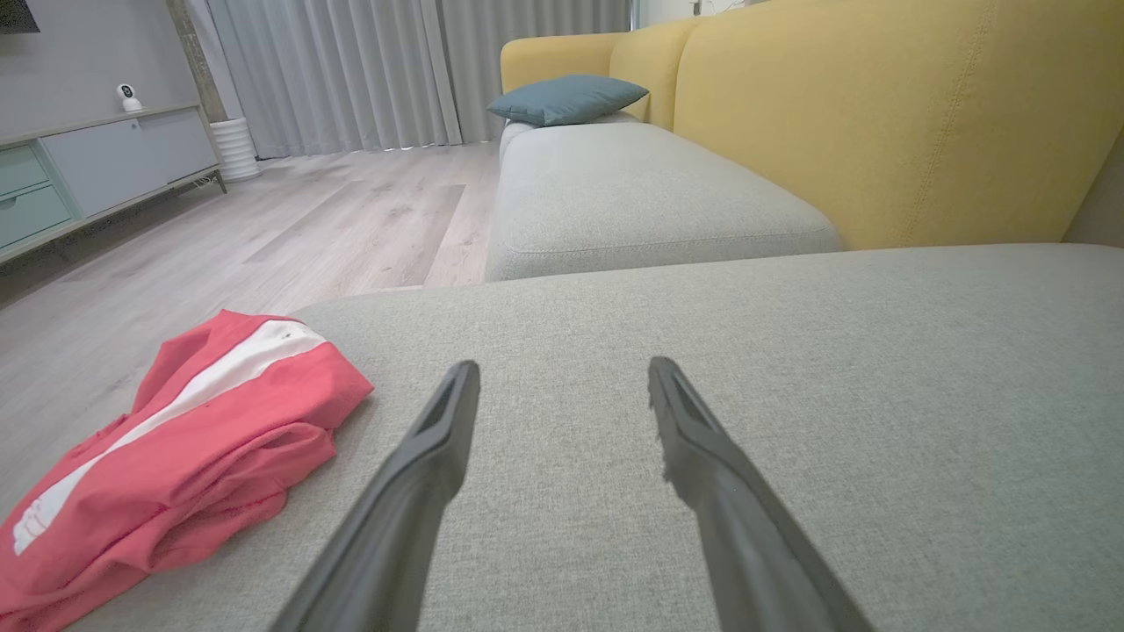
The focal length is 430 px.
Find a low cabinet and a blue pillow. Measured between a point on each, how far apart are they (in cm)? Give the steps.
Low cabinet: pixel (87, 166), depth ≈ 165.3 cm
Blue pillow: pixel (566, 96), depth ≈ 157.2 cm
Difference in the image plane ≈ 198.8 cm
Depth difference = 165.3 - 157.2 = 8.1 cm
Total distance = √(difference in the image plane² + depth difference²) = √(198.8² + 8.1²) = 199.0 cm
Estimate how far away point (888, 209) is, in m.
0.623
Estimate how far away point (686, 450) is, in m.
0.081
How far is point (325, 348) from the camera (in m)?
0.299
